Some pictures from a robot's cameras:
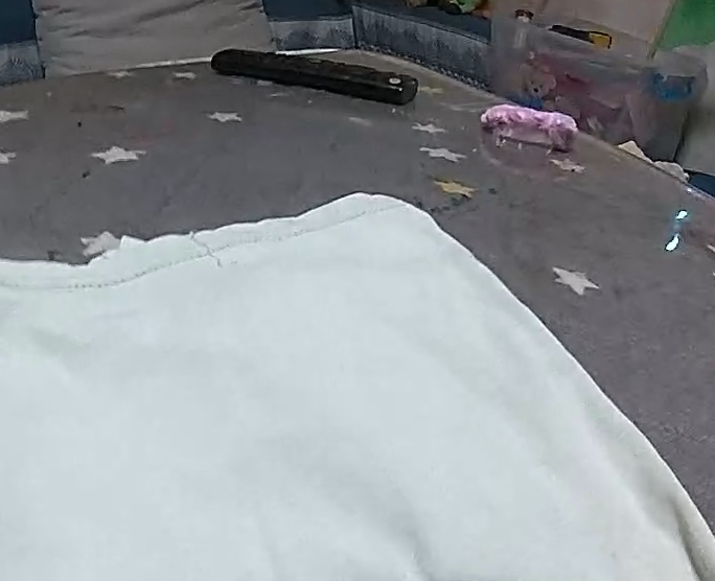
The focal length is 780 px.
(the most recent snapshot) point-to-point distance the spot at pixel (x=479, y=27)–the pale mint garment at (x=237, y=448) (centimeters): 177.3
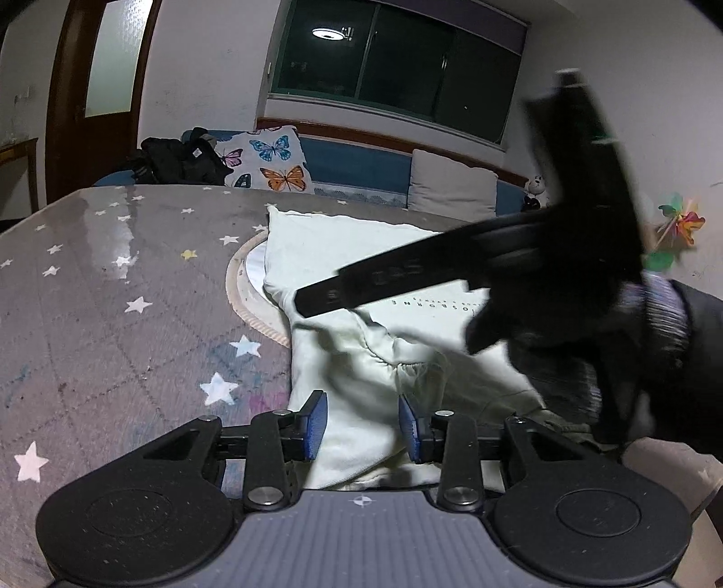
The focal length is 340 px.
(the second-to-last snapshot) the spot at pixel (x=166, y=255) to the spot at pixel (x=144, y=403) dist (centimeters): 6.7
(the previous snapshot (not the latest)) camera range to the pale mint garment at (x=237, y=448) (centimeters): 18.5
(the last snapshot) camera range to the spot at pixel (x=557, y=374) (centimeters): 13.9
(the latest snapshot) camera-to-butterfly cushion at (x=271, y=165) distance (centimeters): 150.0
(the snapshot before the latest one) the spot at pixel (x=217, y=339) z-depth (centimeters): 21.2
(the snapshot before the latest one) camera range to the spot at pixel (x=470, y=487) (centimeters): 18.2
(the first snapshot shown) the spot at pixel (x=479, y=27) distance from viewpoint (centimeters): 179.1
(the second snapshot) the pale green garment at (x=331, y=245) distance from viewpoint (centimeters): 41.3
